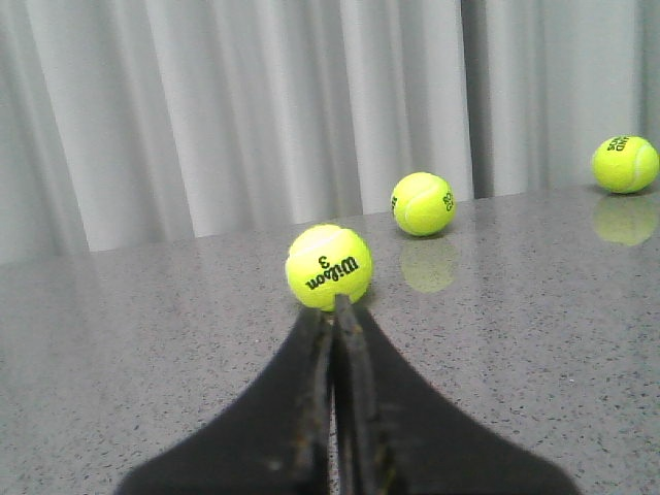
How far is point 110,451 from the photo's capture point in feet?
0.90

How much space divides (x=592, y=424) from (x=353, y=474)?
7.92 inches

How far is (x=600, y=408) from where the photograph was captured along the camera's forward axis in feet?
0.82

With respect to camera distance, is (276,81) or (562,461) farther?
(276,81)

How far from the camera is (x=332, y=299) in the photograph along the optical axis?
371 mm

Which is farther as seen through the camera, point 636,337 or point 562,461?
point 636,337

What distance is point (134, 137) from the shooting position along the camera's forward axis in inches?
26.15

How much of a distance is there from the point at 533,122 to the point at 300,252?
1.416 ft

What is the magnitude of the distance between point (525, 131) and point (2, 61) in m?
0.66

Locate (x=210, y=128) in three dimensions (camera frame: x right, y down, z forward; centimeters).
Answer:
(-15.4, -12.4, 65.2)

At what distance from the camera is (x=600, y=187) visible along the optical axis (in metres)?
0.62

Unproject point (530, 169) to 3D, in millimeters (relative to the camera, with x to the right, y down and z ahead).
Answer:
(264, -73, 672)

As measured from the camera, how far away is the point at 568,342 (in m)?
0.31

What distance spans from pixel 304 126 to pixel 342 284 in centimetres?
32.5

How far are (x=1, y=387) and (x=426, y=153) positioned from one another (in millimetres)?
517

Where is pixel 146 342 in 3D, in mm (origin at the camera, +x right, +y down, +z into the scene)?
(-143, 92, 396)

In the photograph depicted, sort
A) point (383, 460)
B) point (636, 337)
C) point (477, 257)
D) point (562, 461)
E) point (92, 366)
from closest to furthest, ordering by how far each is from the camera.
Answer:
1. point (383, 460)
2. point (562, 461)
3. point (636, 337)
4. point (92, 366)
5. point (477, 257)

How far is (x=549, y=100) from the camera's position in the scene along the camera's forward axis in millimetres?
669

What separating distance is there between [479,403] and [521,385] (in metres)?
0.03

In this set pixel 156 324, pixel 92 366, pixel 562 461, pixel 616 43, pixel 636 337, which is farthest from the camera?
pixel 616 43

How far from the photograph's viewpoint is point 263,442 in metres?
0.06

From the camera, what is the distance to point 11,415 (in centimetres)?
32.5

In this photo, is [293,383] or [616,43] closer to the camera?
[293,383]
